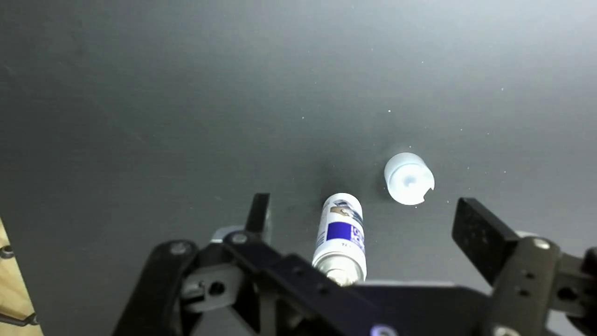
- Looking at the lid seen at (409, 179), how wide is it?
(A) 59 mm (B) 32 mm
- (A)
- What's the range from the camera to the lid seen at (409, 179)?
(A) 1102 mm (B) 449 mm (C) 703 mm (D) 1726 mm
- (B)
